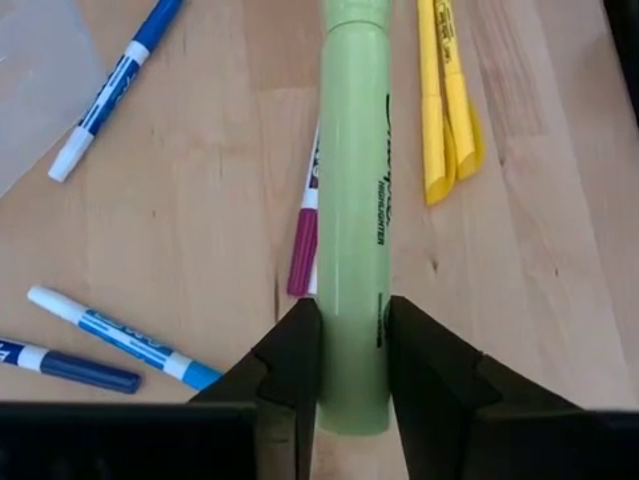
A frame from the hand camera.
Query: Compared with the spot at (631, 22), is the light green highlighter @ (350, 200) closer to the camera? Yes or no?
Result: Yes
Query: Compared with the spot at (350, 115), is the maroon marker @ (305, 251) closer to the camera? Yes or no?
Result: No
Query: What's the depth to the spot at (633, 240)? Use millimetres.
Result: 264
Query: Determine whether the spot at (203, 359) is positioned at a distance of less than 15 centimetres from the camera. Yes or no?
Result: No
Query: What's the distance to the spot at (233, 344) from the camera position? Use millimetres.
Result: 223
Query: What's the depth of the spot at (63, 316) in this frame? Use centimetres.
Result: 20.9
